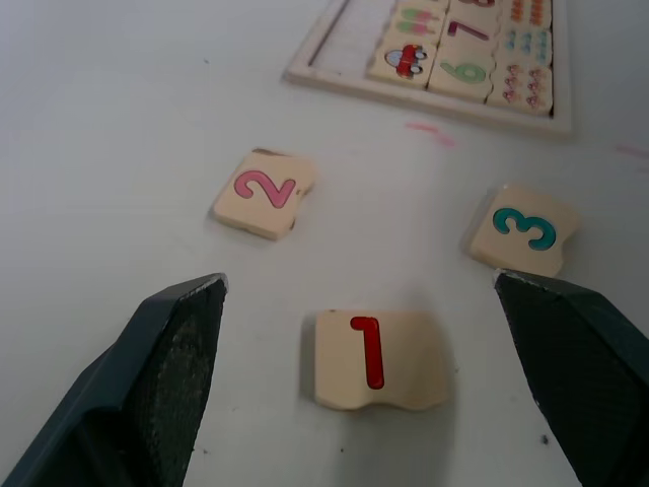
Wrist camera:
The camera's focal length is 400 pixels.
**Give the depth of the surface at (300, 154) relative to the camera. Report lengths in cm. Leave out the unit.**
15.8

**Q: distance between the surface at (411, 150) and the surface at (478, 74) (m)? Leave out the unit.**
0.061

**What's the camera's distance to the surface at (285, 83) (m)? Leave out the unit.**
0.183

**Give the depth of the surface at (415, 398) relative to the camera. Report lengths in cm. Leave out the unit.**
10.8

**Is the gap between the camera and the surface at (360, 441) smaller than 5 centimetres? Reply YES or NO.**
NO

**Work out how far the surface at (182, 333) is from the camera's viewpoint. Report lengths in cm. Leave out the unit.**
7.3

